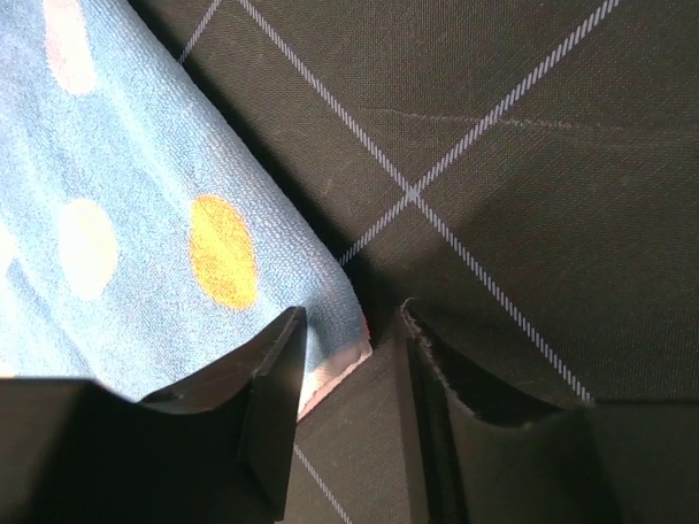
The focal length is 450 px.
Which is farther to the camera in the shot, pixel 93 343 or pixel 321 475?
pixel 93 343

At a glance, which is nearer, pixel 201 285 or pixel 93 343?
pixel 201 285

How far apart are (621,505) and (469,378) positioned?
0.191 ft

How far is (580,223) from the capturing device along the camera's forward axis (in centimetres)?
12.8

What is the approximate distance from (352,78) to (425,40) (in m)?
0.027

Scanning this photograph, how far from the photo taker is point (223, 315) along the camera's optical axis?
183mm

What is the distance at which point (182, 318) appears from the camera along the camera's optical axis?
195mm

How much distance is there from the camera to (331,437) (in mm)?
179

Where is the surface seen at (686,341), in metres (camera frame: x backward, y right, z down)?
(-0.120, 0.092, 0.022)

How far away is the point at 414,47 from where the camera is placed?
0.142m

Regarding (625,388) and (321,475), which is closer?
(625,388)

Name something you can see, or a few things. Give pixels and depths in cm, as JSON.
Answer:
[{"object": "towel", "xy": [137, 197], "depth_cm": 19.7}]

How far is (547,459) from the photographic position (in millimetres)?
41

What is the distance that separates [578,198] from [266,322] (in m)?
0.114

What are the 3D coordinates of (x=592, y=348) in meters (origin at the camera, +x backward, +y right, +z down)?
(-0.131, 0.072, 0.026)

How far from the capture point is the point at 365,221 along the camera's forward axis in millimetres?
159

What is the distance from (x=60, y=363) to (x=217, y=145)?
0.162 m

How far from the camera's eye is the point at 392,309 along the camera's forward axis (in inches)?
6.25
